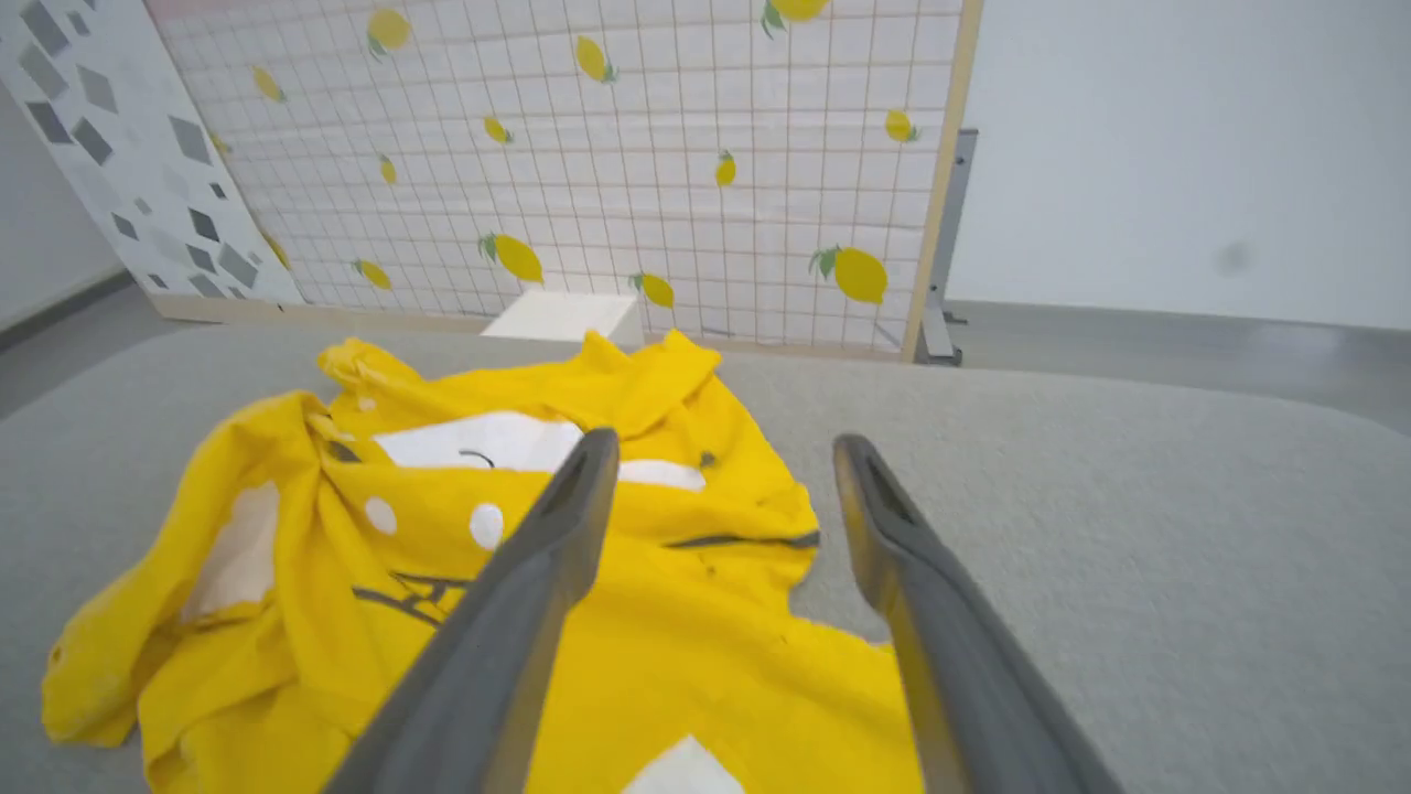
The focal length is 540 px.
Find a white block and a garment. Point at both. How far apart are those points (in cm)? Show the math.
White block: pixel (546, 315), depth ≈ 91.6 cm
Garment: pixel (349, 503), depth ≈ 24.3 cm
Gap in the image plane ≈ 21.3 cm
Depth gap = 91.6 − 24.3 = 67.3 cm
Distance = √(gap in the image plane² + depth gap²) = √(21.3² + 67.3²) = 70.6 cm
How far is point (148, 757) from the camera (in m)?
0.180
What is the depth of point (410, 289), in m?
1.058
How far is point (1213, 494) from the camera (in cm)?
27.7
